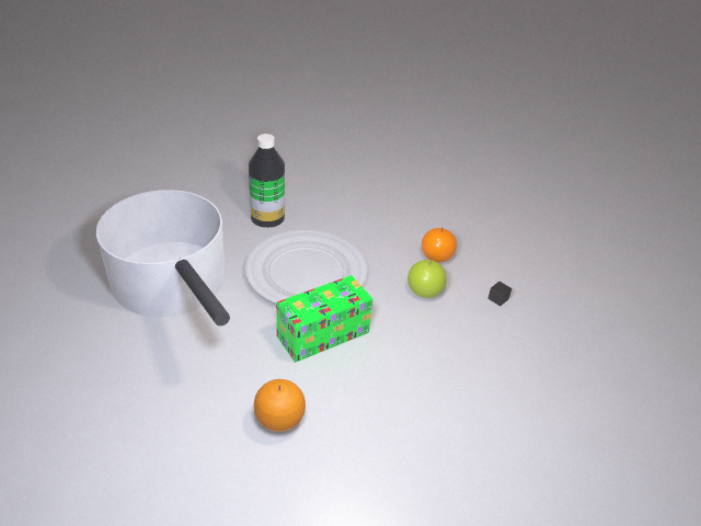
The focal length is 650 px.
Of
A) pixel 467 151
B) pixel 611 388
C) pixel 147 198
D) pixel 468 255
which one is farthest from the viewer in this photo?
pixel 467 151

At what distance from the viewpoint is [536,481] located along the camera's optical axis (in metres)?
0.87

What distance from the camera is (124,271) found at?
991 millimetres

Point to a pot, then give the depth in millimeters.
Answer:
[159,240], 1180 millimeters

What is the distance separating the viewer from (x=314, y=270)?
1.16 meters

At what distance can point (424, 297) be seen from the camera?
1107mm

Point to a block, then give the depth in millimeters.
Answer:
(500, 293), 1106 millimeters

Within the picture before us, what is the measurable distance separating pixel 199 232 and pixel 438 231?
42.7 cm

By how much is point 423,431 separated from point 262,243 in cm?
46.2

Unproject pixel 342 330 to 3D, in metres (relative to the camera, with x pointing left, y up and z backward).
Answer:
(0.013, -0.104, -1.008)

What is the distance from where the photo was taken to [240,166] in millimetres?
1408

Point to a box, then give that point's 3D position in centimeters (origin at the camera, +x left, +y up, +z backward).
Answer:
(323, 318), at (4.0, -8.2, -96.6)

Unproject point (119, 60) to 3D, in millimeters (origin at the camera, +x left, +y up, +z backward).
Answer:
(639, 560, -1785)

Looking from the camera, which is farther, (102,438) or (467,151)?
(467,151)

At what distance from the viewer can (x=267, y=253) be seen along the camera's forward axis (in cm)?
117.1

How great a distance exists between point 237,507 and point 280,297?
0.37 metres

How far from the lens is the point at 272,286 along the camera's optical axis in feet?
3.63

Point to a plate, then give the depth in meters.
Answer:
(301, 263), 1.166 meters

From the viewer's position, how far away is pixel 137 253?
3.800 ft

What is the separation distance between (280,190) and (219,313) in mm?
406

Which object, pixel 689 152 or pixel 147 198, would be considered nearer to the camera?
pixel 147 198
